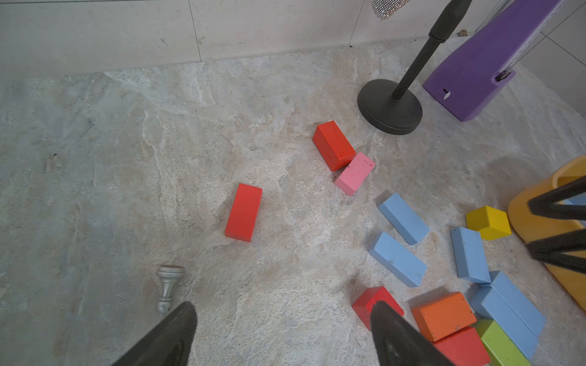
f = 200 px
Find the distance between the red brick at pixel (243, 212) and the small silver knob at pixel (168, 285). Report lengths in mm. Roughly is fine. -> approx. 93mm
Estimate, in the real 3D scene, the distance from the spot at pixel (400, 178) to the spot at pixel (218, 134). Report lengths in mm. Roughly is fine. -> approx. 265mm
Work out how far the small silver knob at pixel (168, 285) is from the camera's viewpoint. Report lengths in mm. Roughly is fine. -> approx. 189mm
what is distance between the spot at pixel (482, 225) and the spot at pixel (53, 339)
Report lengths in mm. Roughly is fine. -> approx. 458mm
Distance from the spot at pixel (333, 327) to the spot at pixel (428, 344)? Report lengths in mm. Roughly is fine. -> approx. 160mm
Guess how far the red brick at pixel (243, 212) is from the lens. Report lengths in mm. Roughly is fine. -> approx. 227mm
